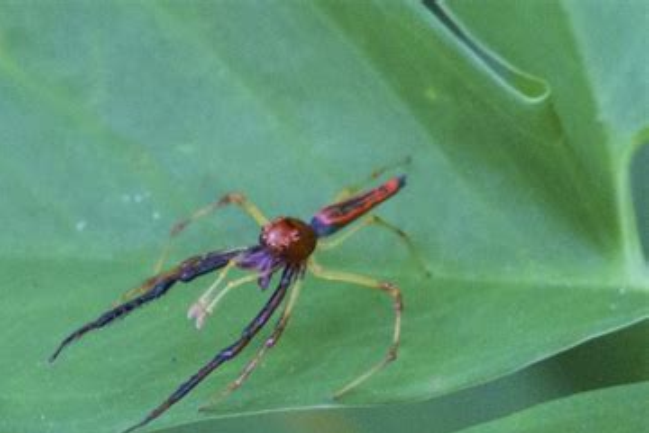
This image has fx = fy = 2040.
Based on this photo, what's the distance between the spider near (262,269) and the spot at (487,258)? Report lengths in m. Approximately 0.014 m.
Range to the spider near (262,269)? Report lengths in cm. Approximately 12.8 cm.
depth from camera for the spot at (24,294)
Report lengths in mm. Approximately 126 mm.
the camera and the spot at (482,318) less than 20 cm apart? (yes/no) Yes.
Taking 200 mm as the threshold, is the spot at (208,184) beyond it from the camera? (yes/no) No.
